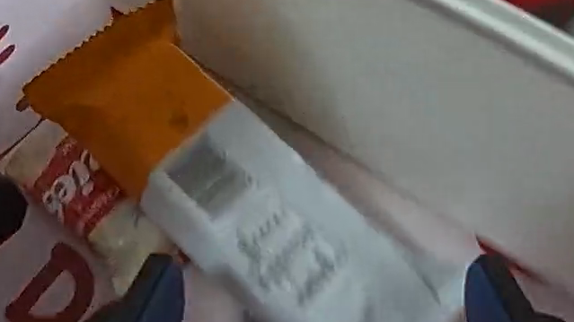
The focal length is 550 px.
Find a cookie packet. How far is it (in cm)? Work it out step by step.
Pixel: (348, 301)
Edges: (194, 261), (299, 155)
Size in pixels = √((299 − 194)² + (261 − 155)²) = 149 px
Physical size ≈ 3.8 cm
Depth = focal length × physical size / size in pixels = 550 × 3.8 / 149 = 14.0 cm
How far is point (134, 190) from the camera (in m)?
0.137
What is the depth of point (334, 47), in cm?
13.0
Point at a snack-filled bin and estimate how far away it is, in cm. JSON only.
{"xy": [553, 152], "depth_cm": 10.6}
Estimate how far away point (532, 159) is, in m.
0.113
